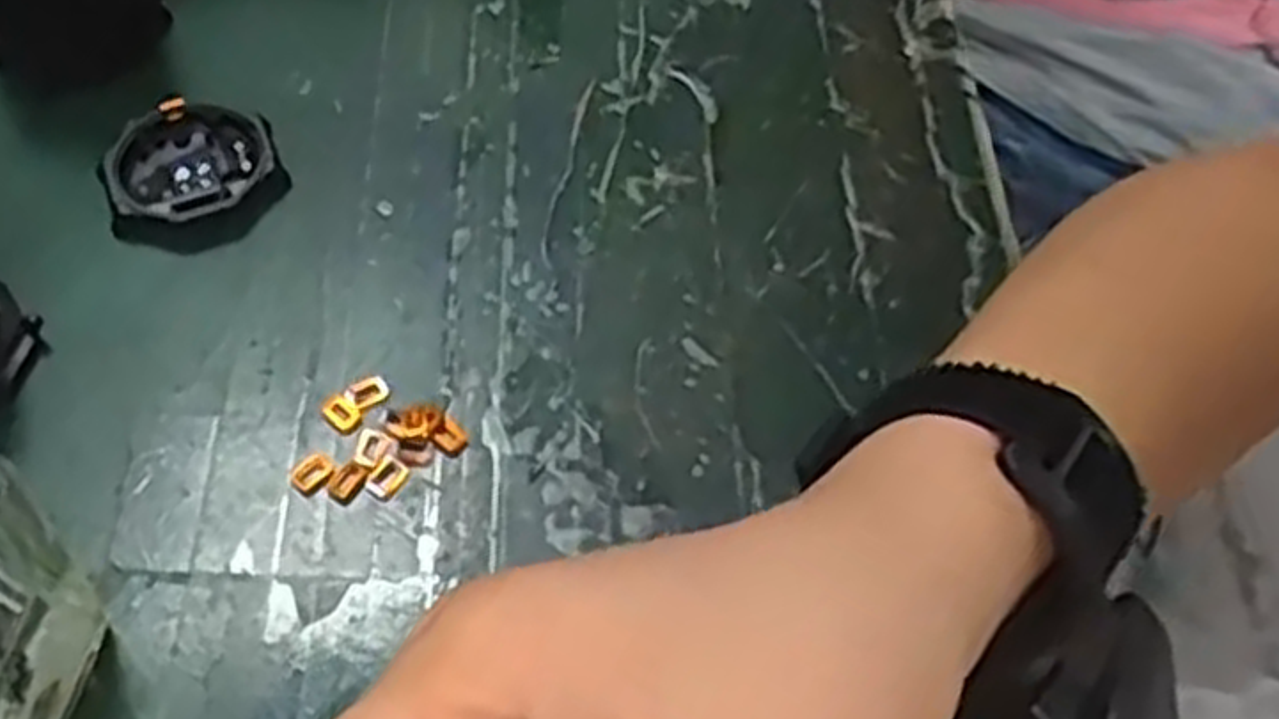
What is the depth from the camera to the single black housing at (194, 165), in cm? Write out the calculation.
Edge pixels: (99, 176), (290, 177)
Physical size across the view ≈ 5.9 cm
Size in pixels = √((290 − 99)² + (177 − 176)²) = 191 px
Focal length ≈ 1270 px
Depth = focal length × physical size ÷ size in pixels = 1270 × 5.9 ÷ 191 = 39.2 cm
